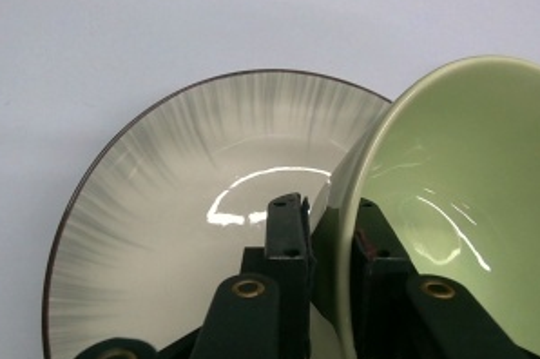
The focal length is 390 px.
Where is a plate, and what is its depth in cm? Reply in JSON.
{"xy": [245, 140], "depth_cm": 17.5}
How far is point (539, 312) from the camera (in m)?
0.142
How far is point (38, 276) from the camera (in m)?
0.145
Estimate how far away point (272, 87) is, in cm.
17.1
